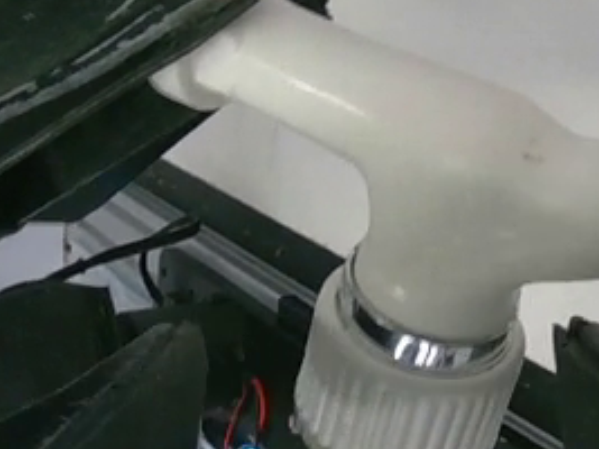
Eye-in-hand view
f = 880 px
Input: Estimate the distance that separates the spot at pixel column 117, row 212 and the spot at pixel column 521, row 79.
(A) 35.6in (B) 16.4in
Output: B
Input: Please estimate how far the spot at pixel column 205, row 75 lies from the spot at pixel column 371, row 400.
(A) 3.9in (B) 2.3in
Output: B
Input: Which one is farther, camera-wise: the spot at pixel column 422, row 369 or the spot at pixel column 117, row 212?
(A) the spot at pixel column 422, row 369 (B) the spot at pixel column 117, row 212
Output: B
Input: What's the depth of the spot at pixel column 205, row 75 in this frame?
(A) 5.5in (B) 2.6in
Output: A
